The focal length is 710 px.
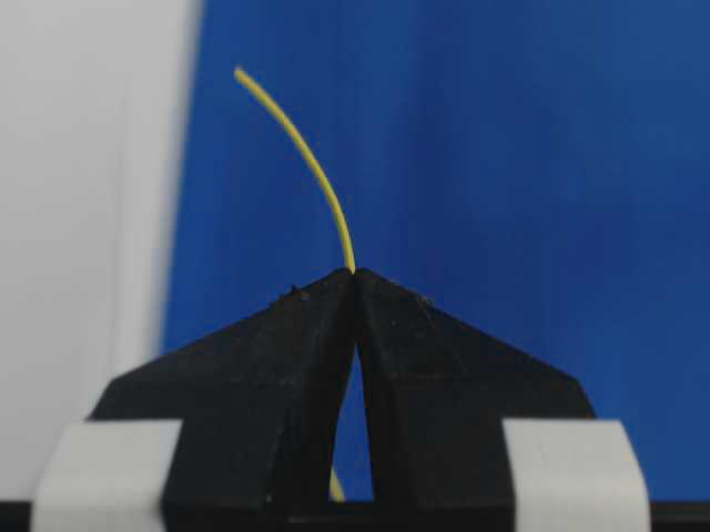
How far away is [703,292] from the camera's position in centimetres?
29.0

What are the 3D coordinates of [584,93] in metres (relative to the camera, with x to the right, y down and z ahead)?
(0.096, -0.066, 0.279)

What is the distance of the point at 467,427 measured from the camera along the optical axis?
0.229 ft

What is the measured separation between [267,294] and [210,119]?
6.9 cm

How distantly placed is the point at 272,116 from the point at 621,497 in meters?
0.23

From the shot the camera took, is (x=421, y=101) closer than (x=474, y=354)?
No

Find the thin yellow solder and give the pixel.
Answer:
[321,174]

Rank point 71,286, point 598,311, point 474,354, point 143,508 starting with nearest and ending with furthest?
point 143,508 < point 474,354 < point 71,286 < point 598,311

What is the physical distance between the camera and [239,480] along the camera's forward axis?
0.06 m

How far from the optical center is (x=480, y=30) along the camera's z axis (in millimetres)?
273

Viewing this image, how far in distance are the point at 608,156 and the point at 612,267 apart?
0.04m

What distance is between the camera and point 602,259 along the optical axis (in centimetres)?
27.9

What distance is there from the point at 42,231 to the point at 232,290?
0.07 metres

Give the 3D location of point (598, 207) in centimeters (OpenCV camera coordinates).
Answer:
(10.1, -2.1, 27.8)

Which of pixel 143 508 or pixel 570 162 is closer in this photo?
pixel 143 508

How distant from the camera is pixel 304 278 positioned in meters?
0.27

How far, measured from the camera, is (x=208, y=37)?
0.26 metres

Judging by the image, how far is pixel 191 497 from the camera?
0.06 m
